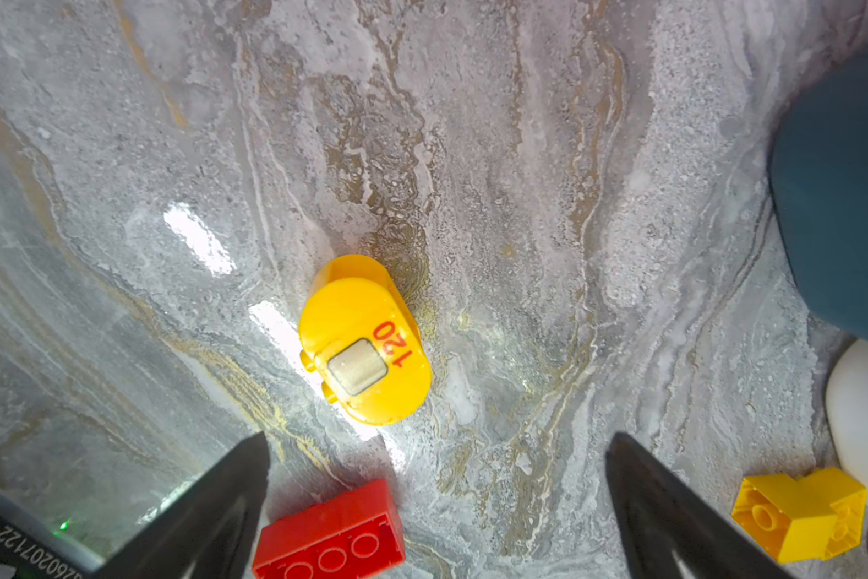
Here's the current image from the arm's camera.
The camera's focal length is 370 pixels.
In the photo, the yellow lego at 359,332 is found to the left of the gripper.
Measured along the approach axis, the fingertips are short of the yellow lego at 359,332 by 0.05 m.
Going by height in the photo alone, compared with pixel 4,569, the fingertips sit higher.
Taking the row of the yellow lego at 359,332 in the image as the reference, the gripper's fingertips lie below it.
